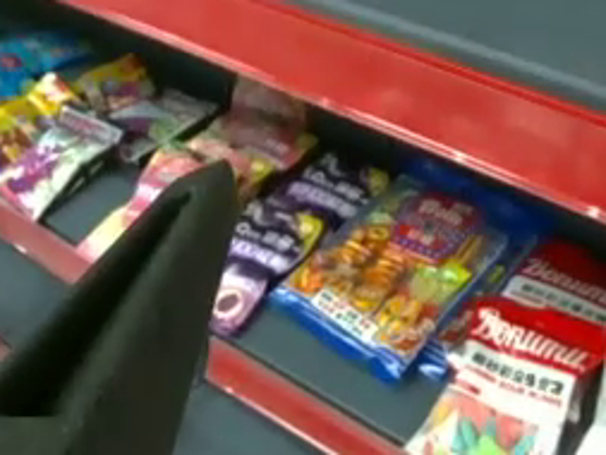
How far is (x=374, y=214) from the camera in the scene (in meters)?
0.818

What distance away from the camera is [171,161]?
3.076 ft

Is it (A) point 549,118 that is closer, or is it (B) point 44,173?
(A) point 549,118

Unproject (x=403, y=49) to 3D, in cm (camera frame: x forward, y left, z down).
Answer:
(34.0, -4.5, -7.7)

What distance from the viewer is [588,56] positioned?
31.1 centimetres

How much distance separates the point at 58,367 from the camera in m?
0.096

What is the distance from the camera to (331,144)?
3.111 feet

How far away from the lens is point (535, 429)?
62.0 cm

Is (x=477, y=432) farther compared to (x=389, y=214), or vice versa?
(x=389, y=214)

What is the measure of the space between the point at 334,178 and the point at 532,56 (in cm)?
58.1

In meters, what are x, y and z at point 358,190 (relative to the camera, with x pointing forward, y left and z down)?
(0.872, -0.064, -0.040)

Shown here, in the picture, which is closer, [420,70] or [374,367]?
[420,70]

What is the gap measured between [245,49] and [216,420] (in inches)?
34.37

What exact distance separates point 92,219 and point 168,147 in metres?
0.117

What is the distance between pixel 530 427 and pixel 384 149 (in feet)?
1.266

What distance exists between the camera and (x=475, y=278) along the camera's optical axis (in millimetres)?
741

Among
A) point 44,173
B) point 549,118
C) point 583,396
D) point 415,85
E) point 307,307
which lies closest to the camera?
point 549,118

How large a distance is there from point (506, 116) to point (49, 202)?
744mm

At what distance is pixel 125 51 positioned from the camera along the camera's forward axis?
1.187 metres

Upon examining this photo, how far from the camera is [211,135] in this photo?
0.984m

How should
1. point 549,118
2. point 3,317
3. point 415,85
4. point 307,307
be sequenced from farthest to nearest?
point 3,317
point 307,307
point 415,85
point 549,118

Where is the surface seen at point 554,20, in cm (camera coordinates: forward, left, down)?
(33.7, -11.2, -9.3)

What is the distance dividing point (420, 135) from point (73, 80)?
91.3 centimetres
